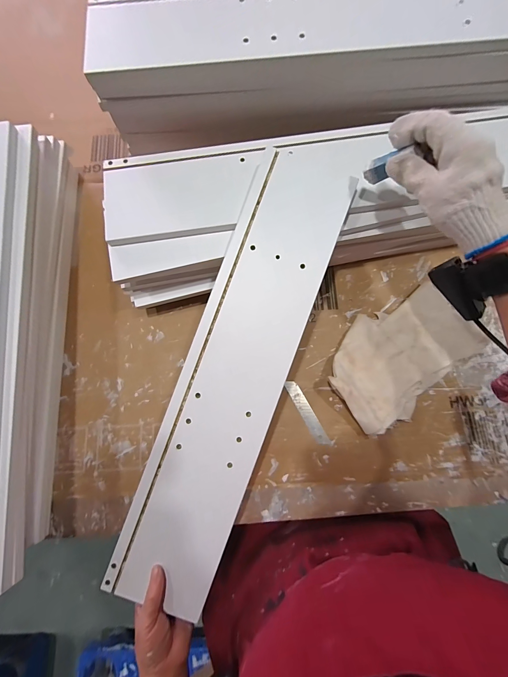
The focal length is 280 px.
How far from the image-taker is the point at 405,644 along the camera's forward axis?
0.160 metres

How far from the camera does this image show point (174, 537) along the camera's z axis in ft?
1.085

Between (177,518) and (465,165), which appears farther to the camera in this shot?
(177,518)

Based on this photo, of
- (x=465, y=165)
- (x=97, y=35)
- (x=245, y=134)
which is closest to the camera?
(x=465, y=165)

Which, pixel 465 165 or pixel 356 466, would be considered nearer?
pixel 465 165

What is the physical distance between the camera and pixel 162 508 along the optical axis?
33.0 cm

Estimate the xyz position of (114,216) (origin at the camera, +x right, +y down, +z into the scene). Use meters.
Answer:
(-0.176, -0.154, 0.354)

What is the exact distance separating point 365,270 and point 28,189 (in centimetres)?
49.2

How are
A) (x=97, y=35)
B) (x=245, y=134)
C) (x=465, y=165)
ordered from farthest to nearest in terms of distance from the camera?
(x=245, y=134)
(x=97, y=35)
(x=465, y=165)

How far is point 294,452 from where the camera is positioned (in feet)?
1.255

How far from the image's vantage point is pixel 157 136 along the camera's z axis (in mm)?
418

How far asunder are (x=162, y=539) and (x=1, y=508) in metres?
0.169

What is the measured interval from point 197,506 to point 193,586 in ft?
0.292

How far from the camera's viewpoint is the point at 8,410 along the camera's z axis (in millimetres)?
306

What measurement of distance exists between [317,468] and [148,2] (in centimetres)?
61.2

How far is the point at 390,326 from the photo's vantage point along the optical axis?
403 millimetres

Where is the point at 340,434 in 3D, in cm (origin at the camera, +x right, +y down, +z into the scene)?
(11.9, 13.3, 38.6)

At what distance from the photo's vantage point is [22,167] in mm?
376

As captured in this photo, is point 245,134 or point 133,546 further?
point 245,134

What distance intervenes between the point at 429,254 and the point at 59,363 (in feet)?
1.939

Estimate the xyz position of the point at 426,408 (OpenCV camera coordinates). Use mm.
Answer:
(242, 98, 393)

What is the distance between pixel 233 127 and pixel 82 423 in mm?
492

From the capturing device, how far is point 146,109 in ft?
1.234
